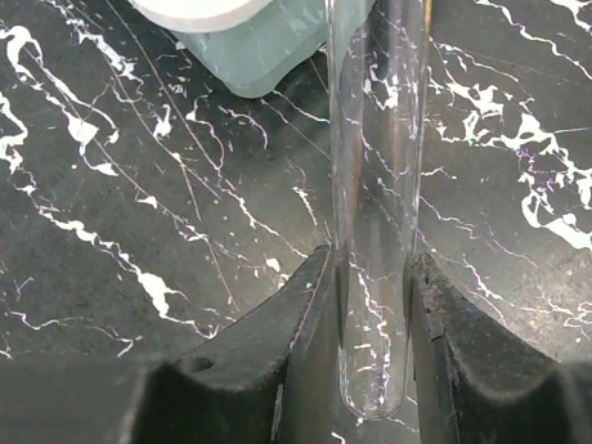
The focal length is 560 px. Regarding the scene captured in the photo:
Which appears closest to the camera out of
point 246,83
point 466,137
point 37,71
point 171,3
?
point 171,3

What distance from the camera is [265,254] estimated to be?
1.107 feet

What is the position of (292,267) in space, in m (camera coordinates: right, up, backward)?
(-0.001, -0.026, -0.335)

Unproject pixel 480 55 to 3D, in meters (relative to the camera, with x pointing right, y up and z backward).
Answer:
(0.122, 0.110, -0.350)

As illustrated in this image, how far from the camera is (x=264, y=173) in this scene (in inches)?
13.64

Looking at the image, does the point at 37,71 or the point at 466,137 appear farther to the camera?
the point at 37,71

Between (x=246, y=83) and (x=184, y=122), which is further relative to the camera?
(x=184, y=122)

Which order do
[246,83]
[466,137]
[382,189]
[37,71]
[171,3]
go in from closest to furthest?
[382,189] < [171,3] < [246,83] < [466,137] < [37,71]

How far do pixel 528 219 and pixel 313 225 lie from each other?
133 millimetres

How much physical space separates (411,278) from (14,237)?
0.292 meters

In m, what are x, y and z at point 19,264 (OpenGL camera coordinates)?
(-0.156, -0.024, -0.347)

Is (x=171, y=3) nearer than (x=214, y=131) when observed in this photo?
Yes

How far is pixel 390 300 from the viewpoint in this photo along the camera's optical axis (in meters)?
0.125

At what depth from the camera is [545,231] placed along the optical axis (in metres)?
0.326

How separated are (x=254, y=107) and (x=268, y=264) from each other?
9.9 cm

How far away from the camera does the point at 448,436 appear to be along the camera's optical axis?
75 millimetres

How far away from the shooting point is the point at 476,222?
1.085 ft

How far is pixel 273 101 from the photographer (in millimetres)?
355

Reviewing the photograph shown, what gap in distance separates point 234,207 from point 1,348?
0.486 feet

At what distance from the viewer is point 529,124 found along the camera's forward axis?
33.9 cm

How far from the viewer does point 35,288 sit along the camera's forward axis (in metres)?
0.344

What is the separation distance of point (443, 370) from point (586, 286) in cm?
28.3

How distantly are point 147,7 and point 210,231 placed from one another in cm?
15.8
